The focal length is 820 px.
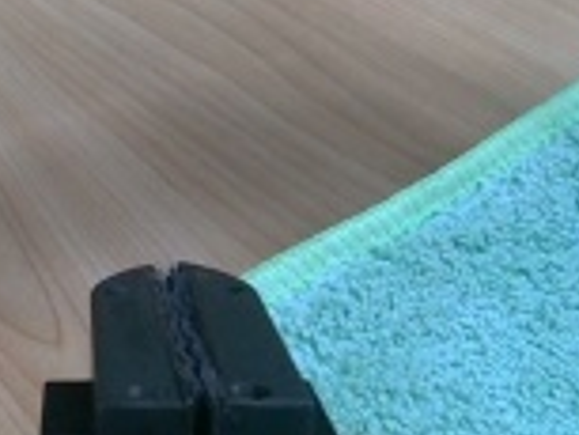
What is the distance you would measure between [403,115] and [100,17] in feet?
0.374

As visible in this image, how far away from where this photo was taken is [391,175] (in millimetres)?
241

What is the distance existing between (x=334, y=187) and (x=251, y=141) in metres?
0.030

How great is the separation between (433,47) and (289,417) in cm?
23.0

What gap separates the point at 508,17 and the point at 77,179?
163mm

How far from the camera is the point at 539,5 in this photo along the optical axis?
0.315 metres

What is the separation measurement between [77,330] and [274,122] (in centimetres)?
9.7

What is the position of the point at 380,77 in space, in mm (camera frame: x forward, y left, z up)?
(276, -27, 43)

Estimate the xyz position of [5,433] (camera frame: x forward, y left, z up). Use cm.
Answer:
(16.6, 6.0, -4.6)

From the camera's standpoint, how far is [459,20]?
304mm

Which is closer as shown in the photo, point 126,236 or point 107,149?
point 126,236

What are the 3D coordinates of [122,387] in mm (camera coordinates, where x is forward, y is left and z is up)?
(79, 16, -17)

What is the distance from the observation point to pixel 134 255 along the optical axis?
0.209m

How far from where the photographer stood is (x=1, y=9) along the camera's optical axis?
298mm

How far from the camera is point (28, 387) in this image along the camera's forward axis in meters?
0.176

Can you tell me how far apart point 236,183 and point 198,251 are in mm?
29

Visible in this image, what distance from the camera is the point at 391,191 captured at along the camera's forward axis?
0.775 ft

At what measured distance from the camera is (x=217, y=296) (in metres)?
0.099

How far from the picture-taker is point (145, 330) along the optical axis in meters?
0.091
